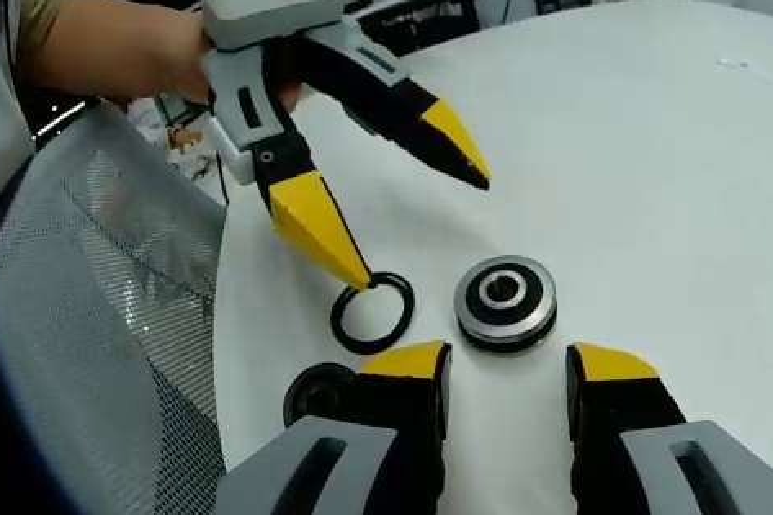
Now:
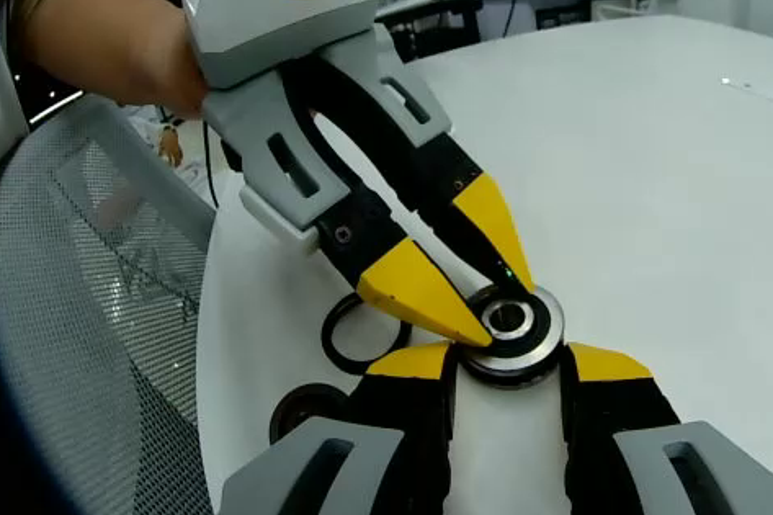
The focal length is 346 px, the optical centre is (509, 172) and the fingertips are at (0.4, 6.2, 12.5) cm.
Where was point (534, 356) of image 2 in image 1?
[528, 323]
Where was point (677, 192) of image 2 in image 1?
[672, 173]
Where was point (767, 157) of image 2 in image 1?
[764, 138]
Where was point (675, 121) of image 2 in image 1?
[672, 103]
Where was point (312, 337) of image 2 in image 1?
[323, 320]
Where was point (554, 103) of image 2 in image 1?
[551, 88]
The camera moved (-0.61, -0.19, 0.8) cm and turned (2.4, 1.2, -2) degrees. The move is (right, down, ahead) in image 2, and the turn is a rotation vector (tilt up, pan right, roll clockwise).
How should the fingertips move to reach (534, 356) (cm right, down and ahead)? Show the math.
In image 1: (528, 323)
Lens distortion: too large to triangulate
Depth ≈ 11.1 cm
Right of the camera ≈ 0.9 cm
Down from the camera ≈ 6.6 cm
From the fingertips = (right, down, depth) - fingertips = (0.9, 6.6, 11.1) - (0.4, 6.2, 12.5) = (0.5, 0.4, -1.4) cm
Would closing now pinch that exact spot? yes
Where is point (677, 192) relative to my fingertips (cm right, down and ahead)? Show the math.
In image 1: (672, 173)
Lens distortion: too large to triangulate
Depth ≈ 20.5 cm
Right of the camera ≈ 10.9 cm
Down from the camera ≈ 1.3 cm
From the fingertips = (right, down, depth) - fingertips = (10.9, 1.3, 20.5) - (0.4, 6.2, 12.5) = (10.5, -4.9, 8.0) cm
Would closing now pinch that exact spot? no
